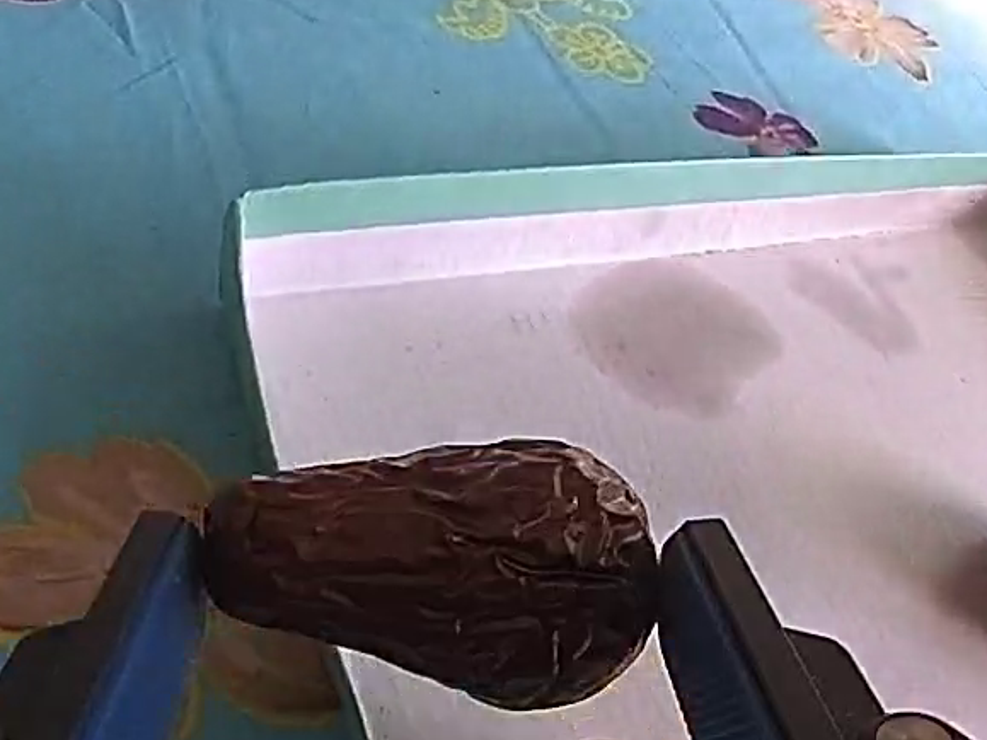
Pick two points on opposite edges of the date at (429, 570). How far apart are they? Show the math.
Real span: about 2.8 cm
Endpoints: (429, 449), (429, 681)
Span in the image = 681 - 449 = 232 px
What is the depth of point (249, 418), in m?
0.214
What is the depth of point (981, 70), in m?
0.443
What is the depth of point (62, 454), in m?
0.206
